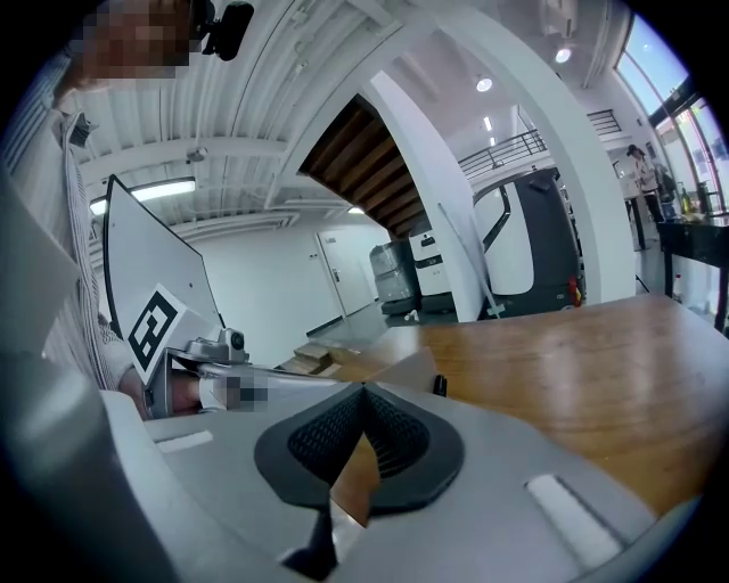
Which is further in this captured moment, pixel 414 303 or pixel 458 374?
pixel 414 303

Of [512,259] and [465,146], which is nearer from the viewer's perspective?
[512,259]

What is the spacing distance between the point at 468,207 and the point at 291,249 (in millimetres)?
2993

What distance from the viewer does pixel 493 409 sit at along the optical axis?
0.670 ft

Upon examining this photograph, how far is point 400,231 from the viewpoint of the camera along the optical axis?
116.37 inches

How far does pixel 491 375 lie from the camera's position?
274 mm

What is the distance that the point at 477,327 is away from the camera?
18.55 inches

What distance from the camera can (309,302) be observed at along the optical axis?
3.174 meters

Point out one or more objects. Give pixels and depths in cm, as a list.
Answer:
- holder [412,371]: 16.6 cm

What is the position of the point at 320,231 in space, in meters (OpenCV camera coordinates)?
(-0.959, -1.383, 3.530)

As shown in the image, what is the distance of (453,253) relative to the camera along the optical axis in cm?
102.6

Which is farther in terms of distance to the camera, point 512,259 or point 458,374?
point 512,259

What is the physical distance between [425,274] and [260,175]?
8.254 ft

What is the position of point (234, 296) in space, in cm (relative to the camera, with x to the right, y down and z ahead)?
(-209.1, 1.4, 236.9)

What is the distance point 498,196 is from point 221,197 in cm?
319.4

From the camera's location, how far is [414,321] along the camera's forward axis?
5.725 ft

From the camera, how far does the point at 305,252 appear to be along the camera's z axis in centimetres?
326.4

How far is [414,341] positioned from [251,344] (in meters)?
2.784
